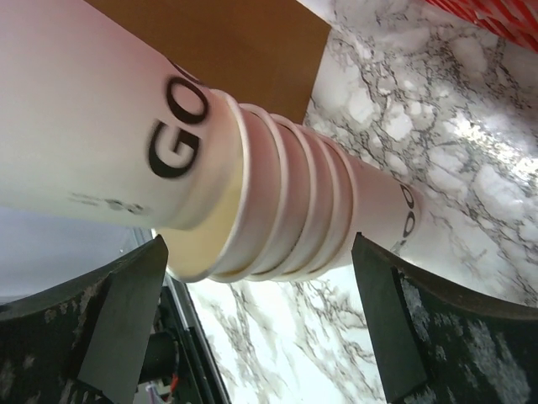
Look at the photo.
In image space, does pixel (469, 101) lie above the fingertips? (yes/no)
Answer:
yes
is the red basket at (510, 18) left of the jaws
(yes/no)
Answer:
no
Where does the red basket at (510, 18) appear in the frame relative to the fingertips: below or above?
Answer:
above
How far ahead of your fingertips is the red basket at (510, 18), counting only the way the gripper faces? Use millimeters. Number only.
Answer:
89
